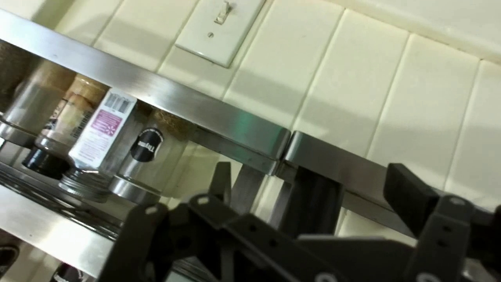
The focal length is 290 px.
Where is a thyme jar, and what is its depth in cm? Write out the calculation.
Position in the image: (146, 156)
Edge pixels: (130, 147), (174, 169)
Apparent size = sqrt((174 - 130)**2 + (169 - 147)**2) = 49 px
Physical size ~ 4.1 cm
Depth = focal length * physical size / apparent size = 290 * 4.1 / 49 = 24.3 cm
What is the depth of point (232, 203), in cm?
28.5
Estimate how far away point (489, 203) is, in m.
0.286
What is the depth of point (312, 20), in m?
0.340
